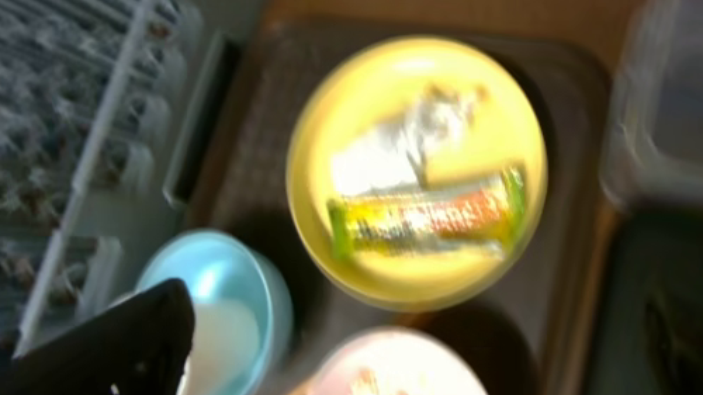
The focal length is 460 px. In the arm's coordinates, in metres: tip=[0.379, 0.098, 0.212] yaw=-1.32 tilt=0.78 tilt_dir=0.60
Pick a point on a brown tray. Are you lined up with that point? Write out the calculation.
Brown tray: at (506, 329)
Where the gripper would land if lowered straight down: (516, 299)
Gap right in the picture ≈ -0.007 m
Gap up in the picture ≈ -0.018 m
Picture right, in the arm's axes = (cos(yaw), sin(yaw)) = (cos(-1.32), sin(-1.32)) = (0.248, -0.969)
Picture up, in the arm's axes = (-sin(yaw), cos(yaw)) = (0.969, 0.248)
Move = gap right × picture right + gap up × picture up = -0.007 × (0.248, -0.969) + (-0.018) × (0.969, 0.248) = (-0.019, 0.002) m
New position = tip + move = (0.379, 0.098) + (-0.019, 0.002) = (0.360, 0.100) m
Distance to move = √((-0.019)² + 0.002²) = 0.019 m
Lined up (within 0.02 m)? 0.019 < 0.02, so yes
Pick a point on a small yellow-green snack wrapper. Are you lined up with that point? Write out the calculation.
Small yellow-green snack wrapper: at (466, 215)
Where the gripper would land if lowered straight down: (516, 299)
Gap right in the picture ≈ -0.029 m
Gap up in the picture ≈ 0.054 m
Picture right, in the arm's axes = (cos(yaw), sin(yaw)) = (cos(-1.32), sin(-1.32)) = (0.248, -0.969)
Picture up, in the arm's axes = (-sin(yaw), cos(yaw)) = (0.969, 0.248)
Move = gap right × picture right + gap up × picture up = -0.029 × (0.248, -0.969) + 0.054 × (0.969, 0.248) = (0.045, 0.041) m
New position = tip + move = (0.379, 0.098) + (0.045, 0.041) = (0.424, 0.139) m
Distance to move = √(0.045² + 0.041²) = 0.061 m
Lined up (within 0.02 m)? 0.061 ≥ 0.02, so no
